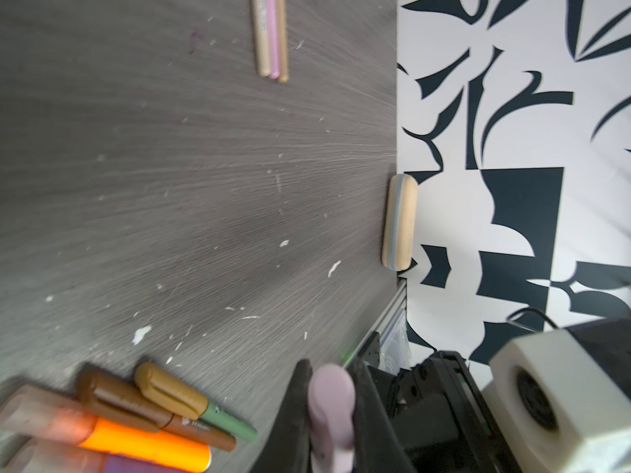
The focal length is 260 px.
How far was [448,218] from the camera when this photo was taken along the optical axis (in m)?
0.583

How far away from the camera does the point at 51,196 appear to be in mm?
131

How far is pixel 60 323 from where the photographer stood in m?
0.139

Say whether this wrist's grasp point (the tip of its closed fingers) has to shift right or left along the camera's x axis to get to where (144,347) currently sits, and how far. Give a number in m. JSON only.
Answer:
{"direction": "left", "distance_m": 0.110}

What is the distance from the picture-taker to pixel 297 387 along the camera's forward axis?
0.253 feet

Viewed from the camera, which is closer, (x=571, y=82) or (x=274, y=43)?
(x=274, y=43)

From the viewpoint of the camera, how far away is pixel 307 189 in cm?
30.1

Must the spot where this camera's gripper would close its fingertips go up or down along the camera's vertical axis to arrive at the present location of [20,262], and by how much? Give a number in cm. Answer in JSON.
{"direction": "up", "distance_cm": 3.7}

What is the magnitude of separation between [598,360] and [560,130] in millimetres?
549

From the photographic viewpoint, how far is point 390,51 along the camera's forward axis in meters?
0.479

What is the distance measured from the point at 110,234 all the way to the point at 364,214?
0.348 m

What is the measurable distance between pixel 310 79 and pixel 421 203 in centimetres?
42.3

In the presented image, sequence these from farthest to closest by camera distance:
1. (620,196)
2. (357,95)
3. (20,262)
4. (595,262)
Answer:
(595,262) → (620,196) → (357,95) → (20,262)

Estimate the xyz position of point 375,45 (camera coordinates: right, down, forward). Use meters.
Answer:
(0.099, -0.295, 0.419)

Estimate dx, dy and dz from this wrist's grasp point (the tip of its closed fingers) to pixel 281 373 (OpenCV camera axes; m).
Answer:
(-0.039, 0.088, 0.192)

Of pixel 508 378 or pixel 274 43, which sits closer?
pixel 508 378

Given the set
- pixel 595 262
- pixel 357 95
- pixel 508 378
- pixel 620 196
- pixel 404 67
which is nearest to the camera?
pixel 508 378

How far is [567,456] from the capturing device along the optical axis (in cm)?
8.1

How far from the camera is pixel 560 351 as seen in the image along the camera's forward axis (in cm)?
8.8

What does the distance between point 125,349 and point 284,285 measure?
0.466 feet

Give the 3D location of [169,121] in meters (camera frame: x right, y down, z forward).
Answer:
(-0.093, -0.069, 0.171)

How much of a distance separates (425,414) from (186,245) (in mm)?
175

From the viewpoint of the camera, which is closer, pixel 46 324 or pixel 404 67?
pixel 46 324

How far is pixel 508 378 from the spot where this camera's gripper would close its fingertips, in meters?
0.072

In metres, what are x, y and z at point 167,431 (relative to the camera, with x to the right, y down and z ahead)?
(-0.096, 0.118, 0.181)

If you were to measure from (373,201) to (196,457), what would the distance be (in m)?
0.388

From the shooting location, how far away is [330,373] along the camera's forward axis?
8.4 centimetres
